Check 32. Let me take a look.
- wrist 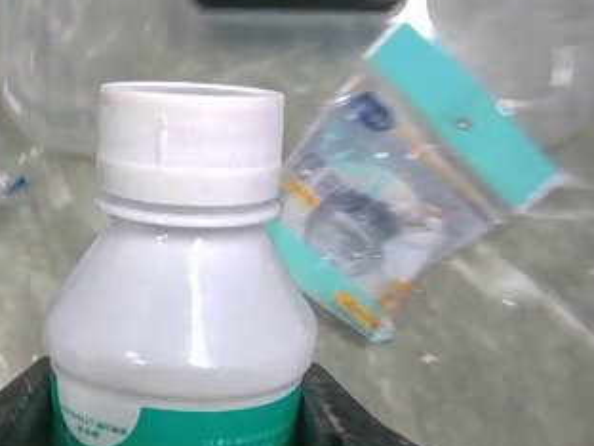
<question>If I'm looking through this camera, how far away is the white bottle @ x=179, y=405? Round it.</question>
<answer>Around 10 cm.</answer>
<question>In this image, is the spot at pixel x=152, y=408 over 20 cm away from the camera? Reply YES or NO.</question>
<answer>NO</answer>
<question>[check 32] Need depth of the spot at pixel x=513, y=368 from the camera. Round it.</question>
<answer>Depth: 28 cm.</answer>
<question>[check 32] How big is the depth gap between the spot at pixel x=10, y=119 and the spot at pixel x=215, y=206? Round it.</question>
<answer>17 cm farther.</answer>
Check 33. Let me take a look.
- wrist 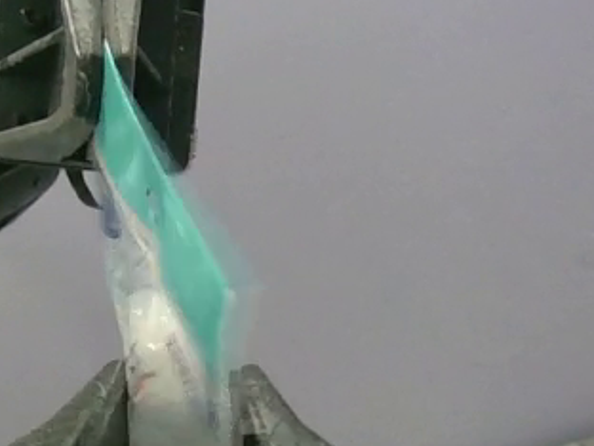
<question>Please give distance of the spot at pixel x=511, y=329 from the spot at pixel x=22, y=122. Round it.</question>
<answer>They're about 57 cm apart.</answer>
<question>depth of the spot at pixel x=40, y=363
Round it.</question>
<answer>The depth is 70 cm.</answer>
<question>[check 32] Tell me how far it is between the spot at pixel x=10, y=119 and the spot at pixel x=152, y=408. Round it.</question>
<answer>Roughly 21 cm.</answer>
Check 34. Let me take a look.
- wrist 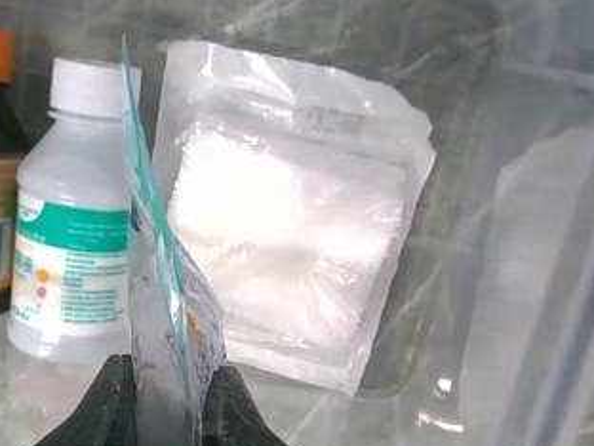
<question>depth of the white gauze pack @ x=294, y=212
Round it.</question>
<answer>The camera is 26 cm from the white gauze pack @ x=294, y=212.</answer>
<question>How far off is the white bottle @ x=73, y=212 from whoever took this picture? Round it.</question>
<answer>Roughly 23 cm.</answer>
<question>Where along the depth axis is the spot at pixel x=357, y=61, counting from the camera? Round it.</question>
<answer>The camera is 26 cm from the spot at pixel x=357, y=61.</answer>
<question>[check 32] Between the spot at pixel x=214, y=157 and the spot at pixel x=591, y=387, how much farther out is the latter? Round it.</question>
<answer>18 cm behind.</answer>
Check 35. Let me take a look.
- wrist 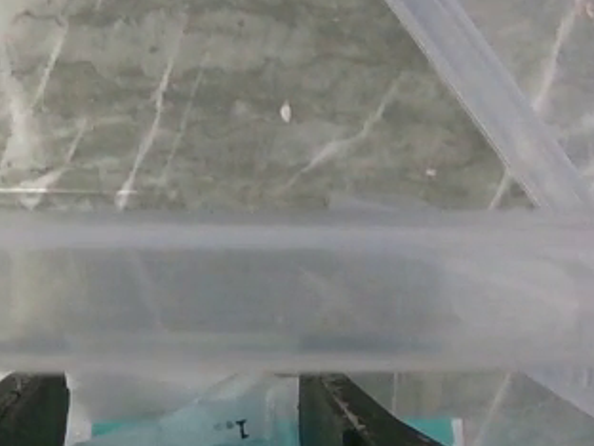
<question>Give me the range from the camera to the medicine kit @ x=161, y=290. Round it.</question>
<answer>The medicine kit @ x=161, y=290 sits about 15 cm away.</answer>
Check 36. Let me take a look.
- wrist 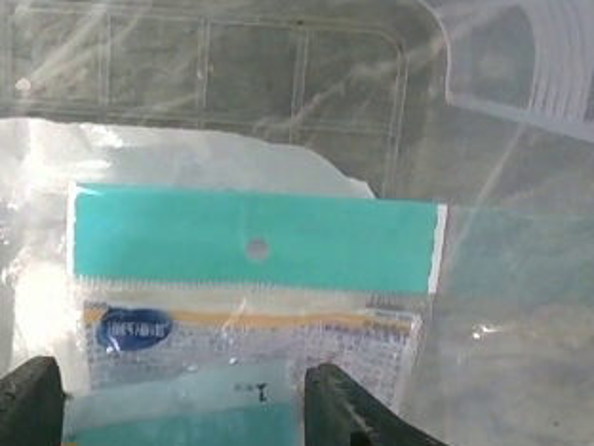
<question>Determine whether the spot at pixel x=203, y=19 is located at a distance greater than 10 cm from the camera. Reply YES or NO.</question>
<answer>YES</answer>
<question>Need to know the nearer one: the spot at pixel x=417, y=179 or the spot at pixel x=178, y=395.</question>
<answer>The spot at pixel x=178, y=395 is nearer.</answer>
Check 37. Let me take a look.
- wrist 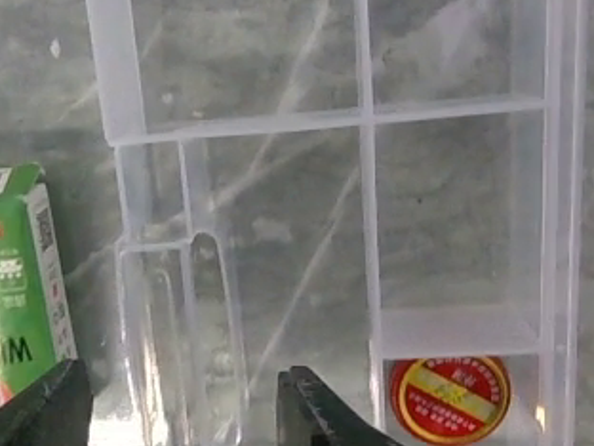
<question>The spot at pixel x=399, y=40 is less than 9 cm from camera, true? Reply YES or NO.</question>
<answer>NO</answer>
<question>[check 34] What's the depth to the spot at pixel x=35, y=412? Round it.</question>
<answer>30 cm, roughly.</answer>
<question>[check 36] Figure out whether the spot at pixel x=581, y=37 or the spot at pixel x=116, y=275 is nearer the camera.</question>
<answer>The spot at pixel x=116, y=275 is closer.</answer>
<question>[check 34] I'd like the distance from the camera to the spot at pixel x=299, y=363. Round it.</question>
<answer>Close to 28 cm.</answer>
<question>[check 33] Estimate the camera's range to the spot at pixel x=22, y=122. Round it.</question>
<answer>20 cm from the camera.</answer>
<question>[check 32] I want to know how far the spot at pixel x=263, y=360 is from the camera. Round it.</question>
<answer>That's 11 cm.</answer>
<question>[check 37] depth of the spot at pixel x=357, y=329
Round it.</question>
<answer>17 cm or so.</answer>
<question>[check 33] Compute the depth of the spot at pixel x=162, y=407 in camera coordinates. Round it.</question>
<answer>The camera is 13 cm from the spot at pixel x=162, y=407.</answer>
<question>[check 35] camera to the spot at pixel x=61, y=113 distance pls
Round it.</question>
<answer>15 cm.</answer>
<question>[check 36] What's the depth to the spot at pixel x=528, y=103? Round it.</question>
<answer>I'd estimate 18 cm.</answer>
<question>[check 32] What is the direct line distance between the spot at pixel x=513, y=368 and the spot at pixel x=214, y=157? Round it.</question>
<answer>Around 21 cm, point to point.</answer>
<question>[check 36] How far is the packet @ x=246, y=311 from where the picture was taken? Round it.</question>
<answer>Close to 15 cm.</answer>
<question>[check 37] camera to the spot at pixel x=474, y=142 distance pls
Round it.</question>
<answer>It's roughly 16 cm from the lens.</answer>
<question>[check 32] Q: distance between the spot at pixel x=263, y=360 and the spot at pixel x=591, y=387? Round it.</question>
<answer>About 21 cm apart.</answer>
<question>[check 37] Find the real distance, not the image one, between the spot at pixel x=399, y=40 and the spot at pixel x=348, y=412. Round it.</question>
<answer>About 8 cm apart.</answer>
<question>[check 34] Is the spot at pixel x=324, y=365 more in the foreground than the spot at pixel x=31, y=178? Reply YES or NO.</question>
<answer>NO</answer>
